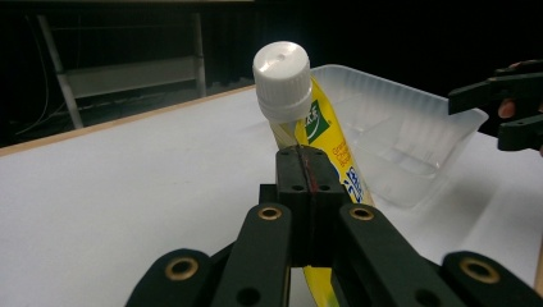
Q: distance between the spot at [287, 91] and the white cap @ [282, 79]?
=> about 0.7cm
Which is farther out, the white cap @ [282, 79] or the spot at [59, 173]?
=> the spot at [59, 173]
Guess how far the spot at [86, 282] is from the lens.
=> about 24.9cm
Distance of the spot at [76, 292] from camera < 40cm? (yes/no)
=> yes
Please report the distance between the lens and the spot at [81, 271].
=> about 25.5cm
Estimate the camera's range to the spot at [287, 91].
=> about 11.4cm
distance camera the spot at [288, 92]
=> about 11.5cm
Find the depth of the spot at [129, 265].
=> about 29.1cm
